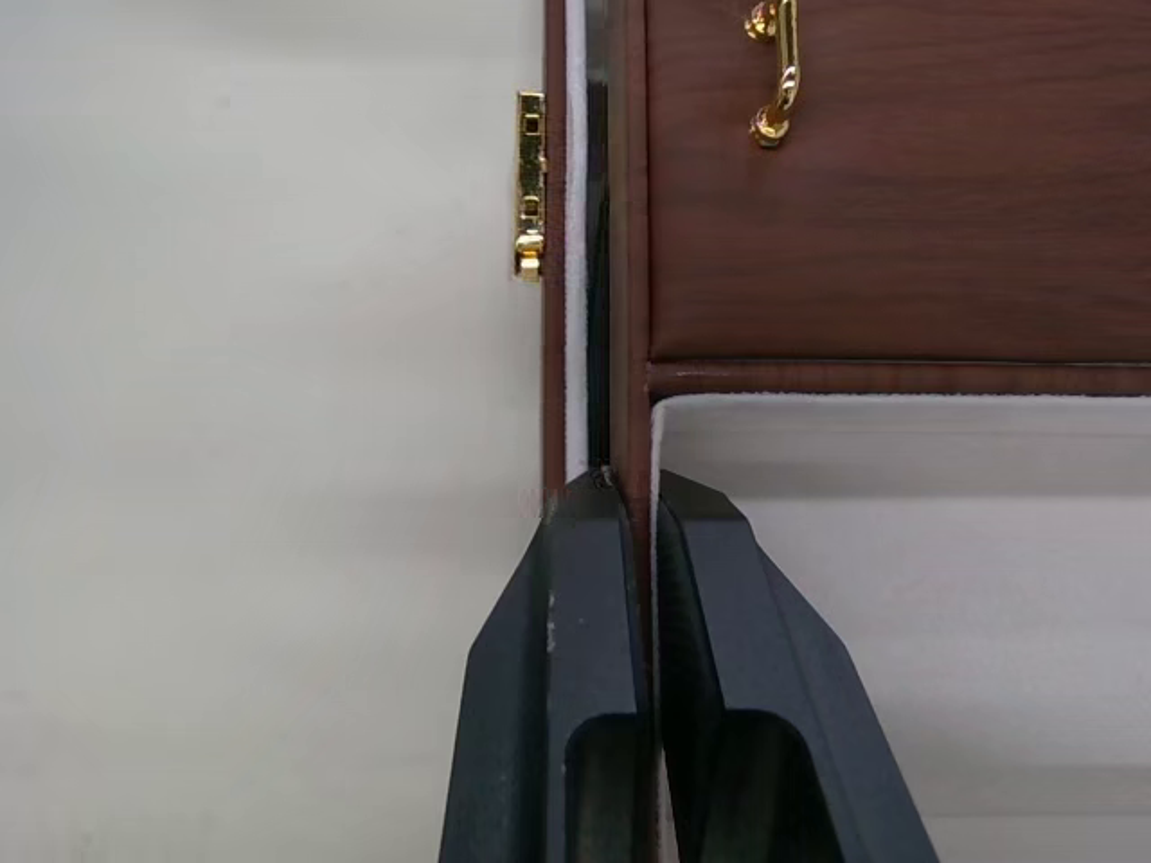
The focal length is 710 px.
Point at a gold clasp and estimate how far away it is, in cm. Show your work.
Location: (529, 139)
Edges: (528, 281), (532, 92)
Apparent size = √((532 - 528)² + (281 - 92)²) = 189 px
Actual size ≈ 3.3 cm
Distance = focal length × actual size / apparent size = 710 × 3.3 / 189 = 12.4 cm
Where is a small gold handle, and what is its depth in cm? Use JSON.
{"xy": [765, 126], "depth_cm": 8.6}
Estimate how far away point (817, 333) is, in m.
0.085
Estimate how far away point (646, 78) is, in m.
0.089
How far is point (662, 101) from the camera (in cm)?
8.9
